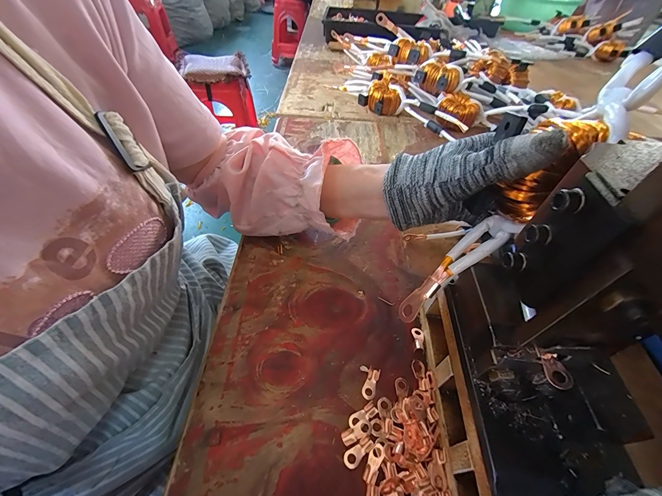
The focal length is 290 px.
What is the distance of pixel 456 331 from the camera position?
0.708 ft

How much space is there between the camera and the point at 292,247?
0.344 m

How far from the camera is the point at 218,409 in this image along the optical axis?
226mm

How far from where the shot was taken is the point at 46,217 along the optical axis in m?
0.149

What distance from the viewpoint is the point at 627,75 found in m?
0.169

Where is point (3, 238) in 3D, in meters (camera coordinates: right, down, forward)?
(-0.156, -0.005, 0.138)

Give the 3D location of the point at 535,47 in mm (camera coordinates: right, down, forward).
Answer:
(712, -699, 1009)

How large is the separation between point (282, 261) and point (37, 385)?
0.211 metres

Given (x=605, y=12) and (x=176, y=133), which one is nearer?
(x=176, y=133)

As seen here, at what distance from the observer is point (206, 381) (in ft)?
0.781

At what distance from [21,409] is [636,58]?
1.294 ft

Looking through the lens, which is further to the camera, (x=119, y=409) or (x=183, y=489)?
(x=119, y=409)

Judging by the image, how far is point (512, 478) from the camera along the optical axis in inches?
5.99

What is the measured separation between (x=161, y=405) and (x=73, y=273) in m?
0.182

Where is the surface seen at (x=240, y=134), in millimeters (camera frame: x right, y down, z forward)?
(-97, -123, 311)

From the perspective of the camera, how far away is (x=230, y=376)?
0.796 feet

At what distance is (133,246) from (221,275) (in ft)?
0.796

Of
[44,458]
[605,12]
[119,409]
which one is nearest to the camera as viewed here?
[44,458]

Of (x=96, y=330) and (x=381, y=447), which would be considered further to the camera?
(x=381, y=447)

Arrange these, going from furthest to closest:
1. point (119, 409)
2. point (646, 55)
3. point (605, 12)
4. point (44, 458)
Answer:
point (605, 12)
point (119, 409)
point (44, 458)
point (646, 55)

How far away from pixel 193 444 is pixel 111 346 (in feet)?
0.299

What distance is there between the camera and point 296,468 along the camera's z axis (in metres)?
0.205

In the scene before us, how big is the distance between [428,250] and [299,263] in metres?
0.160
